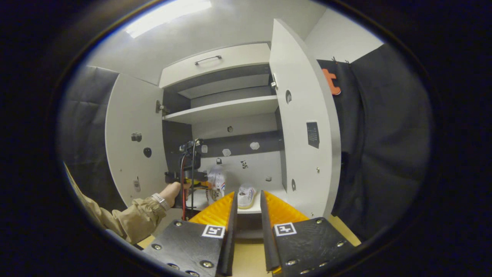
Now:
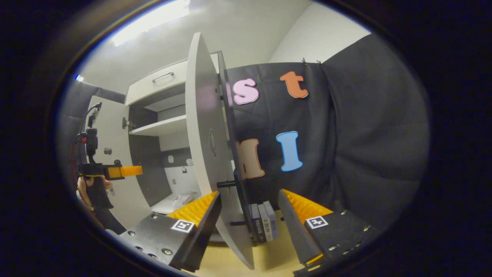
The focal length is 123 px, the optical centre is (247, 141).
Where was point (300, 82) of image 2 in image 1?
[333, 79]
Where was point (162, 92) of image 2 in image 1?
[206, 75]
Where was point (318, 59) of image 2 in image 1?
[346, 59]
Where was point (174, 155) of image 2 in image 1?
[209, 145]
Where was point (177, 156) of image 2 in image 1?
[212, 146]
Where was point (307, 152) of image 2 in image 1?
hidden
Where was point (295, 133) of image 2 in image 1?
hidden
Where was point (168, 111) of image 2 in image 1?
[202, 99]
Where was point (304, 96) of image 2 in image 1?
[337, 94]
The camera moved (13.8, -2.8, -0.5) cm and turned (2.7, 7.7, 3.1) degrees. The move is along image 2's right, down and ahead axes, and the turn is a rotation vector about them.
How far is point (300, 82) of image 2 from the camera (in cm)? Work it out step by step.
In image 1: (333, 79)
Lens distortion: too large to triangulate
Estimated depth ≈ 79.8 cm
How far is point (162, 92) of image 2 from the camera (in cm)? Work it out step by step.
In image 1: (206, 75)
Lens distortion: too large to triangulate
Estimated depth ≈ 40.2 cm
